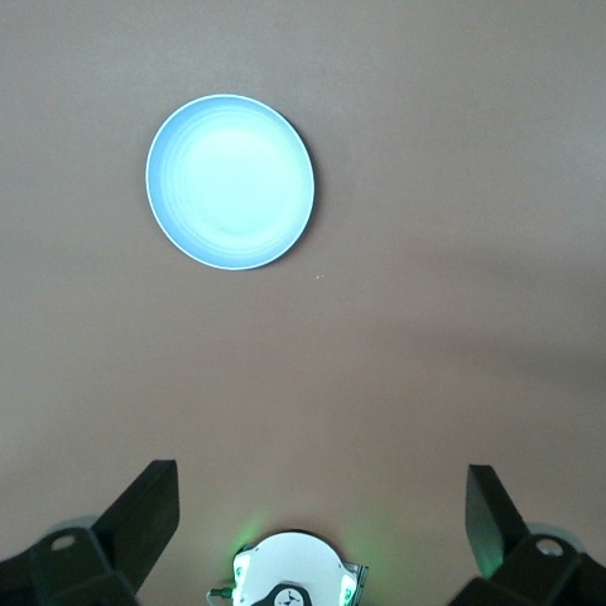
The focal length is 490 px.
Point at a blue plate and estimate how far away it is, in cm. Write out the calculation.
Position in the image: (230, 171)
Endpoints: (230, 95), (230, 269)
Apparent size = 269 − 95 = 174 px
Real size ≈ 19.9 cm
Depth = focal length × real size ÷ apparent size = 490 × 19.9 ÷ 174 = 56.0 cm
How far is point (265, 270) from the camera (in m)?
0.619
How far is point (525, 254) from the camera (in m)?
0.594
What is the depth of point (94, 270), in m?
0.633
